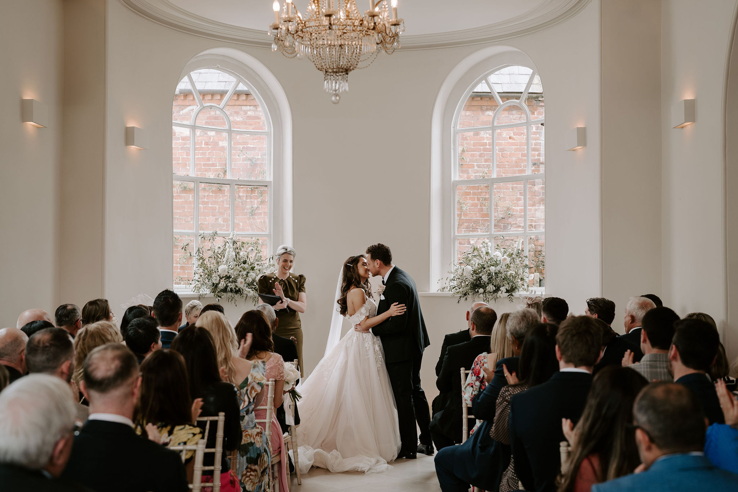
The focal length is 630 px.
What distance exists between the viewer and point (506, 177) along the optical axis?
25.9ft

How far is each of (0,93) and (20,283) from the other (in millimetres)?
1535

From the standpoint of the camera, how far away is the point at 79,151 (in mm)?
5984

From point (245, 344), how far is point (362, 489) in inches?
58.2

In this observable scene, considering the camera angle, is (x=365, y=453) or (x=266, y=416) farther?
(x=365, y=453)

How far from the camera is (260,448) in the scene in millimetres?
3348

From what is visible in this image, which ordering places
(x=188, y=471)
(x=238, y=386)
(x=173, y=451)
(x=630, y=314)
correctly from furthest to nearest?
(x=630, y=314) → (x=238, y=386) → (x=188, y=471) → (x=173, y=451)

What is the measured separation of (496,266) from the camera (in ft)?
23.8

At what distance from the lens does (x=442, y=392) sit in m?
4.33

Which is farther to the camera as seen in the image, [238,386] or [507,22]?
[507,22]

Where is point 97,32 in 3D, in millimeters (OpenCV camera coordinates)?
(-2582, -2031, 5996)

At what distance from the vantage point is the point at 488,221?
8008 millimetres

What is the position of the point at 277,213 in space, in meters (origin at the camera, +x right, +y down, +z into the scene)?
(-1.18, -0.41, 8.13)

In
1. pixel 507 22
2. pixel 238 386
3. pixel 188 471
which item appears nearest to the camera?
pixel 188 471

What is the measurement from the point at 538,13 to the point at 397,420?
4642 millimetres

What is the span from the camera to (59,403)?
146 cm

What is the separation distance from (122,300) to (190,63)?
301cm

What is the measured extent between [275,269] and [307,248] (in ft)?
1.54

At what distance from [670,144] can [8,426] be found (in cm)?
562

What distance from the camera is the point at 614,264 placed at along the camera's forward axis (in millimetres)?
5859

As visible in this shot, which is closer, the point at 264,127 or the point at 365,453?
the point at 365,453

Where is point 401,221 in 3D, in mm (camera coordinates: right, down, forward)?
(406, -310, 7840)

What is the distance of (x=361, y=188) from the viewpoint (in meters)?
7.84
